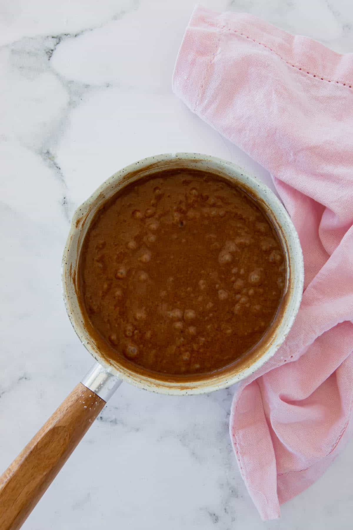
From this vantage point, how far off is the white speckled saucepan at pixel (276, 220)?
about 20.1 inches
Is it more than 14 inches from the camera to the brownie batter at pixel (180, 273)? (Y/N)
Y
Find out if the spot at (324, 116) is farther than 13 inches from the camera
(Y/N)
Y
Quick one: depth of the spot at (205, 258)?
about 19.8 inches
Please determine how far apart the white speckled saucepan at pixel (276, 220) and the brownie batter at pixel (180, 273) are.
about 3.2 inches
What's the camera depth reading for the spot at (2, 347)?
about 22.2 inches
